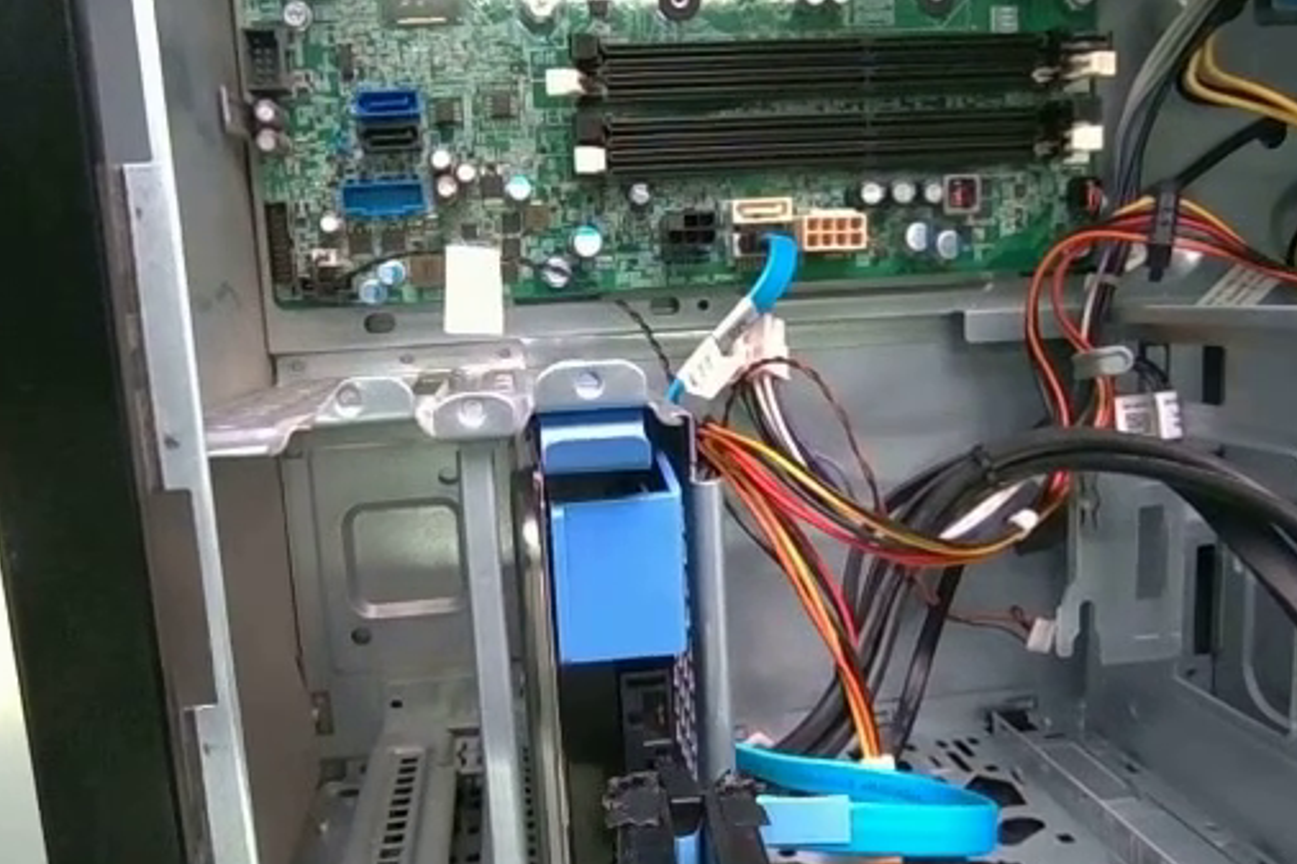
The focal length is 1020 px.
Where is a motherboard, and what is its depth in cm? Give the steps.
Location: (603, 55)
Edge pixels: (244, 65), (1108, 65)
Span in pixels = 1108 - 244 = 864 px
Actual span ~ 24.2 cm
Distance = focal length * actual span / span in pixels = 1020 * 24.2 / 864 = 28.6 cm
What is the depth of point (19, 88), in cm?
12.9
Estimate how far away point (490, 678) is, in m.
0.168
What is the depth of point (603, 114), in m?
0.288
